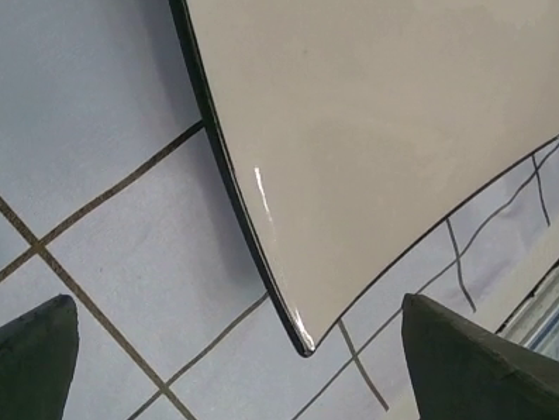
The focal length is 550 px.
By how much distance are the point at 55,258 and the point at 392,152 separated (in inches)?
5.81

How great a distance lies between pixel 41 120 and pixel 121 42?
0.03 metres

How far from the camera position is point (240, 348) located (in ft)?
0.75

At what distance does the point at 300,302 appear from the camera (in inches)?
8.30

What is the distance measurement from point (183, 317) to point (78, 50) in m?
0.10

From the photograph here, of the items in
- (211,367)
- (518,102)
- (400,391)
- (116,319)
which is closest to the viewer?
(116,319)

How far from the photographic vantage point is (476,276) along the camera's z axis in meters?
0.34

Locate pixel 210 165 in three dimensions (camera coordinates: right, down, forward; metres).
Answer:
(-0.024, -0.015, 0.191)

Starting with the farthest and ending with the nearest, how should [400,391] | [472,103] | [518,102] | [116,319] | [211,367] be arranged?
[400,391] > [518,102] > [472,103] > [211,367] > [116,319]

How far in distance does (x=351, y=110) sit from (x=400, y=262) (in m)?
0.10

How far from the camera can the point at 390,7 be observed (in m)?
0.22

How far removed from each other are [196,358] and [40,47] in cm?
12.9

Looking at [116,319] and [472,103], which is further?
[472,103]

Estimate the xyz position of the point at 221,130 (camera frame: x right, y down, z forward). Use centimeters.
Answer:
(-1.8, -2.4, 16.7)

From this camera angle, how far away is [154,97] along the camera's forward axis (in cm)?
16.8

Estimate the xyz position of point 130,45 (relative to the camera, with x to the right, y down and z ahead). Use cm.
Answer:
(-4.3, -4.7, 15.8)

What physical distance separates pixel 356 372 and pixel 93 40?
219 millimetres

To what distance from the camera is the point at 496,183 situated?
320mm

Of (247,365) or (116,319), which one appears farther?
(247,365)

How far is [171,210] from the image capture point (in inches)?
7.30

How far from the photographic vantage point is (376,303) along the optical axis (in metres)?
0.28

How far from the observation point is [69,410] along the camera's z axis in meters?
0.18
